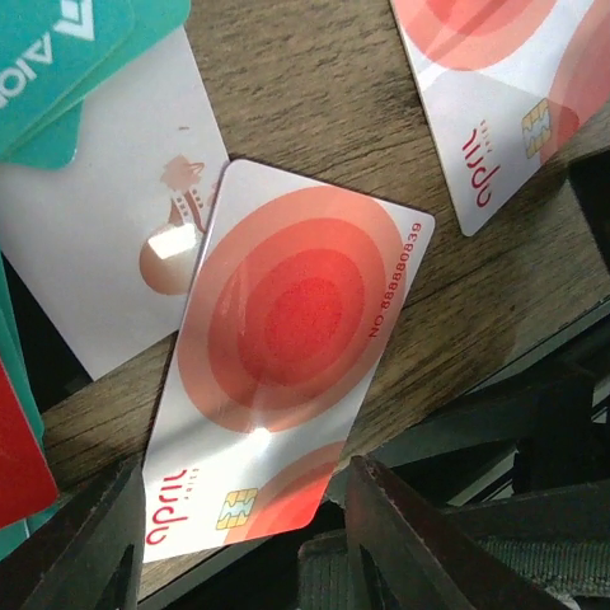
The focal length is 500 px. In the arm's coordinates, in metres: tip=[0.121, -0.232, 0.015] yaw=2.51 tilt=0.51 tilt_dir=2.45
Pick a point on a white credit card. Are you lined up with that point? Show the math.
White credit card: at (512, 75)
Going straight down, the gripper lands at: (217, 453)
Gap right in the picture ≈ 0.070 m
Gap up in the picture ≈ 0.071 m
Picture right, in the arm's axes = (cos(yaw), sin(yaw)) = (cos(2.51), sin(2.51)) = (-0.807, 0.590)
Picture up, in the arm's axes = (-sin(yaw), cos(yaw)) = (-0.590, -0.807)
Move = gap right × picture right + gap up × picture up = 0.070 × (-0.807, 0.590) + 0.071 × (-0.590, -0.807) = (-0.098, -0.016) m
Goal = tip + move = (0.121, -0.232) + (-0.098, -0.016) = (0.023, -0.248) m
Distance to move = √((-0.098)² + (-0.016)²) = 0.099 m
Lined up (within 0.02 m)? 0.099 ≥ 0.02, so no
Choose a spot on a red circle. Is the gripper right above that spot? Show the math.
Red circle: at (284, 308)
Going straight down, the gripper lands at: (217, 453)
Gap right in the picture ≈ 0.015 m
Gap up in the picture ≈ 0.030 m
Picture right, in the arm's axes = (cos(yaw), sin(yaw)) = (cos(2.51), sin(2.51)) = (-0.807, 0.590)
Picture up, in the arm's axes = (-sin(yaw), cos(yaw)) = (-0.590, -0.807)
Move = gap right × picture right + gap up × picture up = 0.015 × (-0.807, 0.590) + 0.030 × (-0.590, -0.807) = (-0.030, -0.015) m
Goal = tip + move = (0.121, -0.232) + (-0.030, -0.015) = (0.091, -0.247) m
Distance to move = √((-0.030)² + (-0.015)²) = 0.034 m
Lined up (within 0.02 m)? 0.034 ≥ 0.02, so no
